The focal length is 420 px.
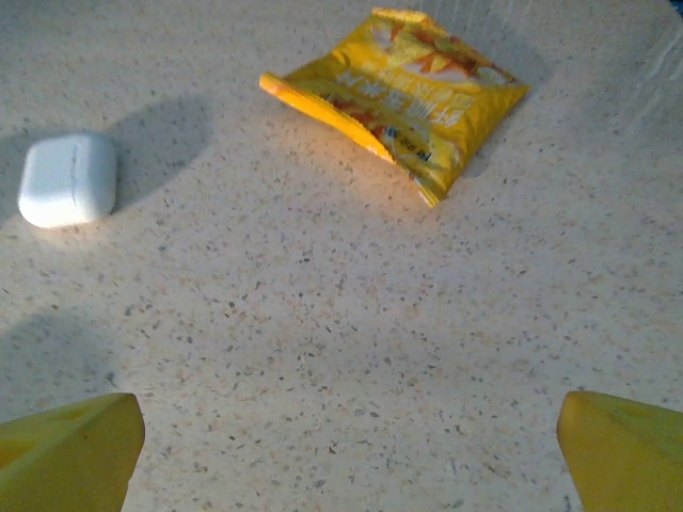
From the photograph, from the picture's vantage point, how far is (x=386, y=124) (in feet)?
0.80

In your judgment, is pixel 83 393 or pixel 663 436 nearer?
pixel 663 436

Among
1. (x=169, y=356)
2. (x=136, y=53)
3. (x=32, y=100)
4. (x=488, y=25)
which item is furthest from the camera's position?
(x=488, y=25)

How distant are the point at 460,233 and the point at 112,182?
190 mm

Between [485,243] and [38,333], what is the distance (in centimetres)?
22.1

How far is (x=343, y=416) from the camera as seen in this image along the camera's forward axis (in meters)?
0.17

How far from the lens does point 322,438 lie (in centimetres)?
16.8

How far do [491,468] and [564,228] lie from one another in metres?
0.14

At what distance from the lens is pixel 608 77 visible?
317 mm

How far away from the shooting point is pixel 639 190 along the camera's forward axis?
25.3 centimetres

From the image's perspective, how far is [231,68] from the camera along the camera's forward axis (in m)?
0.30

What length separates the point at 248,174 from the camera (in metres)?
0.24

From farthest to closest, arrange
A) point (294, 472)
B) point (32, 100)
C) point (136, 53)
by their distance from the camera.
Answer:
point (136, 53) → point (32, 100) → point (294, 472)

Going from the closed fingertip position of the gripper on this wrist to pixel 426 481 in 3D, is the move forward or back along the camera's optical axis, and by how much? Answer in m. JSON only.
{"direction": "forward", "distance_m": 0.068}

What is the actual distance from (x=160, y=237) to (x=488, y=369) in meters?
0.17

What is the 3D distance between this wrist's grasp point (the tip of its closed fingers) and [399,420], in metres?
0.09

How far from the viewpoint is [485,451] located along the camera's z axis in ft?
0.55

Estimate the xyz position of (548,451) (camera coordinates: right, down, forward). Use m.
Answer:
(0.084, 0.078, 0.169)

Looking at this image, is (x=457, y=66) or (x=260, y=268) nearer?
(x=260, y=268)

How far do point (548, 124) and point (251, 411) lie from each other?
0.26 metres

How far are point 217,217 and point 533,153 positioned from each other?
20.0cm

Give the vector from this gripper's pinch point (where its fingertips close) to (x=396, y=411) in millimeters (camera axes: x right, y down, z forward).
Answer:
(21, 29, 82)

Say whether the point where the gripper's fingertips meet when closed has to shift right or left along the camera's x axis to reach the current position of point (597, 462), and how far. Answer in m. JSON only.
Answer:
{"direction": "right", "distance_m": 0.048}

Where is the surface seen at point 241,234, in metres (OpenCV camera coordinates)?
(-0.054, -0.014, 0.222)

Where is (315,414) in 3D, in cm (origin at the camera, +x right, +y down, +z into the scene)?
(-1.1, 6.4, 17.3)

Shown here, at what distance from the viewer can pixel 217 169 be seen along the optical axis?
0.809ft

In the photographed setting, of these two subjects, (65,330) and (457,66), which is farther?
(457,66)
